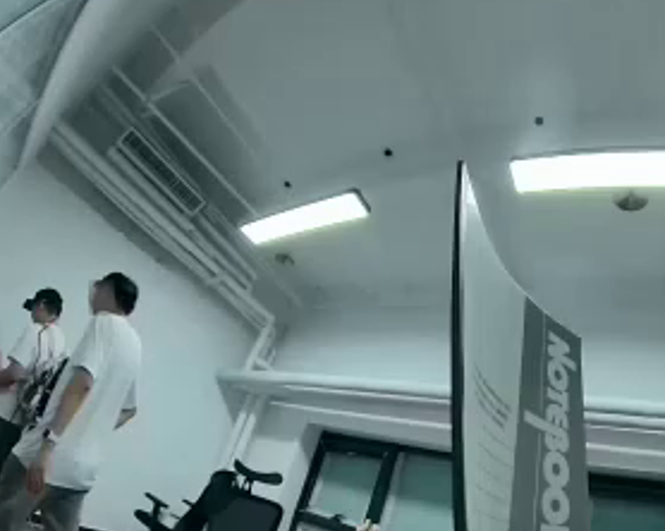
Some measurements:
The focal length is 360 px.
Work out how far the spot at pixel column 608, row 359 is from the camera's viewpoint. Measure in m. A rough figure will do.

2.1

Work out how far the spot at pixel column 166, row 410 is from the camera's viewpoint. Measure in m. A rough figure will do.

3.5

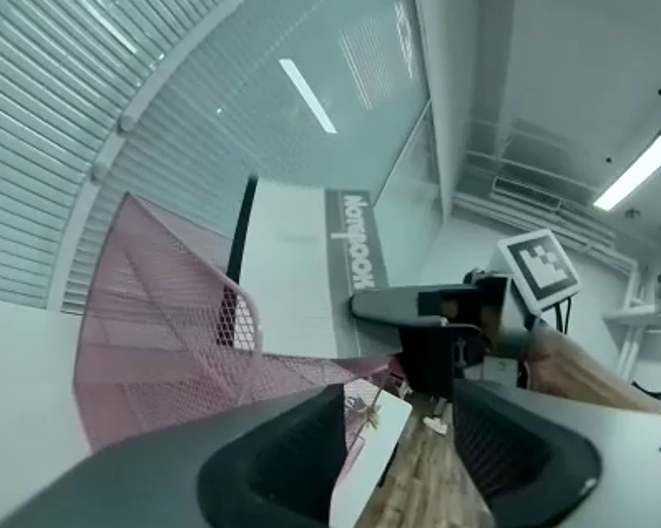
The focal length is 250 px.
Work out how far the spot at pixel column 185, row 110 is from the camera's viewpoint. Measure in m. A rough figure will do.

0.5

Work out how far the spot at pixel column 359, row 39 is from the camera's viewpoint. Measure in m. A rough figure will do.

0.7

